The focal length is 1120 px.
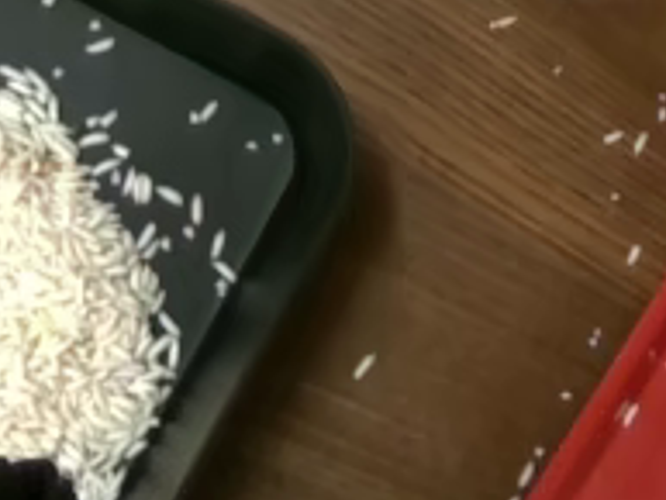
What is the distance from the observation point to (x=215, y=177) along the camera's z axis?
270 millimetres

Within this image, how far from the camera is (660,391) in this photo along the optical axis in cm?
27.9

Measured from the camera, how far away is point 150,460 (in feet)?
0.89

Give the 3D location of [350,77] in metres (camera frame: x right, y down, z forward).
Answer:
(0.005, -0.041, 0.273)

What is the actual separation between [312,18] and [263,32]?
20 mm

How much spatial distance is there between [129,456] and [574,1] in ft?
0.49

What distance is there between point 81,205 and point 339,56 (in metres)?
0.07

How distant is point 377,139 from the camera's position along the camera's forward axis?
10.80 inches

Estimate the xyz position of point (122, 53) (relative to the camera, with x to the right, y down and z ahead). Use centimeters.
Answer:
(-4.5, -4.4, 26.7)

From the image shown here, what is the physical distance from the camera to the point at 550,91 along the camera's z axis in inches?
10.90

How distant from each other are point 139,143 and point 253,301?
0.143 feet

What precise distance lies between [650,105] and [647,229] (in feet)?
0.11

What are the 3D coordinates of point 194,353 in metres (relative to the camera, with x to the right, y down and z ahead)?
(-0.029, 0.023, 0.271)

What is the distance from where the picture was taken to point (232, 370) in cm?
26.9

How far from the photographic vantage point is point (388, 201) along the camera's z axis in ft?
0.90

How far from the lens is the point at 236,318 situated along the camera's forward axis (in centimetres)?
27.1

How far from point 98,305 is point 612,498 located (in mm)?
129

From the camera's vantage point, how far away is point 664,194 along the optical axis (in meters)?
0.28
